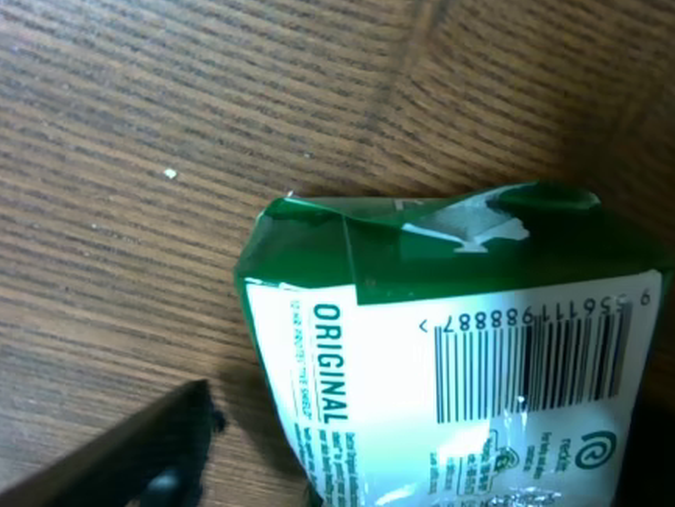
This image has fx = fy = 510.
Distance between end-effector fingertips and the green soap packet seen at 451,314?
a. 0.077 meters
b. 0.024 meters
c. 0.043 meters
c
